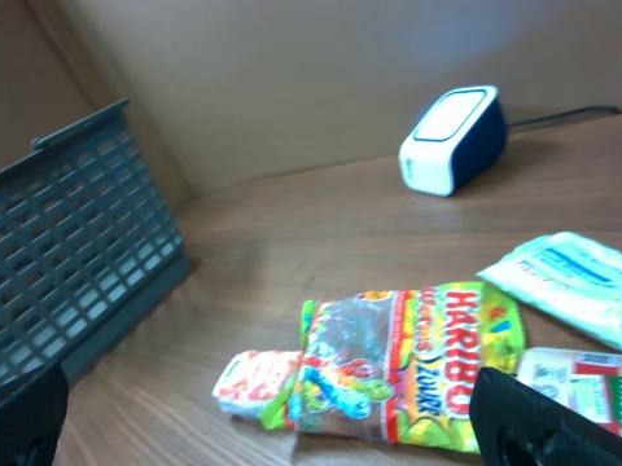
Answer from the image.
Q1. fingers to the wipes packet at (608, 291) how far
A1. approximately 27.4 centimetres

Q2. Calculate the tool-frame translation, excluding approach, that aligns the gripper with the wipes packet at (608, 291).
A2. right: 21.4 centimetres, down: 7.3 centimetres

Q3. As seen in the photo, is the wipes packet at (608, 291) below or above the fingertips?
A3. above

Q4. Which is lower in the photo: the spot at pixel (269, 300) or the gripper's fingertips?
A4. the gripper's fingertips

